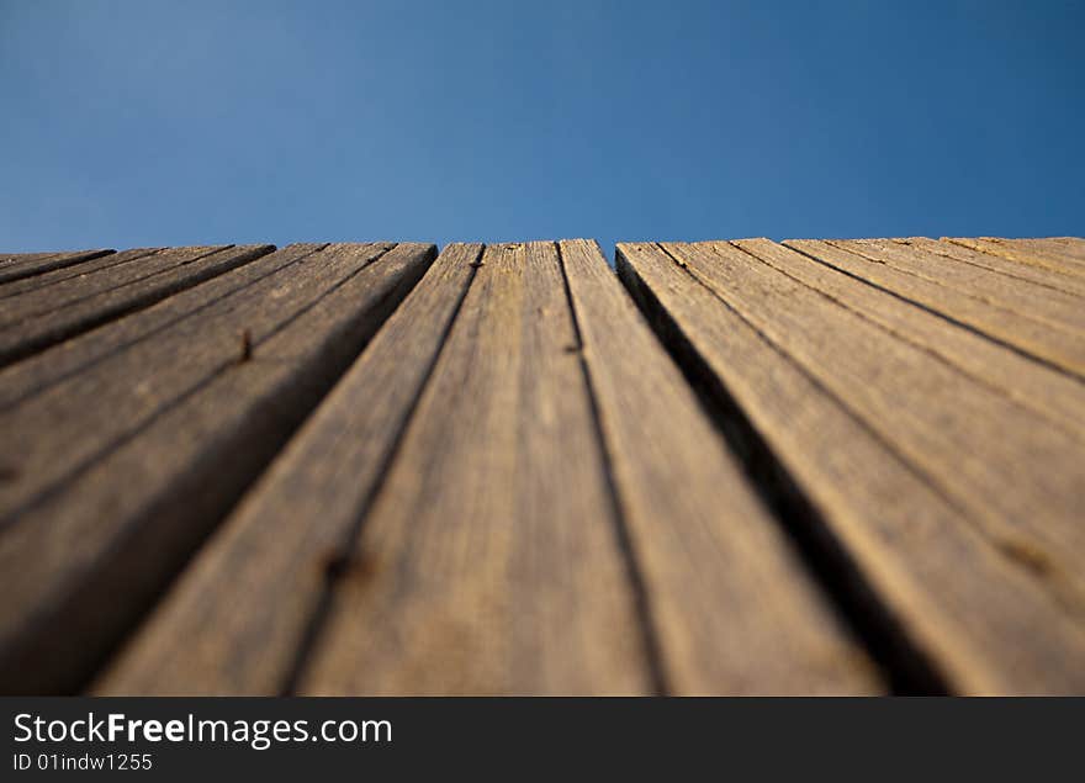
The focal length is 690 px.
Operator: How far does the wooden plank @ (491, 520) lie from the point of view of this shot (centimetres)? Don't use digits.
Robot: Nineteen centimetres
